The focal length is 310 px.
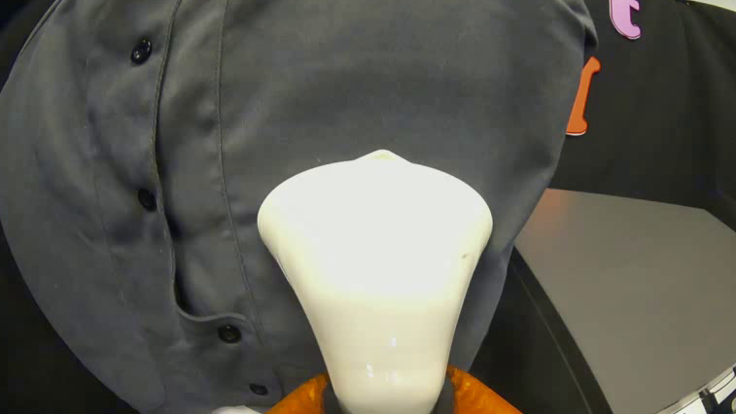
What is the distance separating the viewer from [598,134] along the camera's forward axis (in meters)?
0.779

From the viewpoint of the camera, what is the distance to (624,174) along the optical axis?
2.690 ft

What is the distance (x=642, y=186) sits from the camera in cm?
82.5

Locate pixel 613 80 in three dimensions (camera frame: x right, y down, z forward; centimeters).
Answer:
(76.7, -50.0, 68.4)

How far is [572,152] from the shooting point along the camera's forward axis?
0.824 metres

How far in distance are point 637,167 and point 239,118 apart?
1.221 metres

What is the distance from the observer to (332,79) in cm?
12.5

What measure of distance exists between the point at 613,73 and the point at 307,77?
106.8cm

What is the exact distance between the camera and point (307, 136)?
133mm

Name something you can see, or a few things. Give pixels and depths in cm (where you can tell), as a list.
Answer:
- steamer (376, 268)
- grey shirt (303, 74): 12.4 cm

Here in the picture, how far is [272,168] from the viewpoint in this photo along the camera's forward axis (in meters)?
0.137

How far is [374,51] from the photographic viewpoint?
12.1 cm

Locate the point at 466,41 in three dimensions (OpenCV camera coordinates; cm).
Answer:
(4.3, -8.9, 12.0)
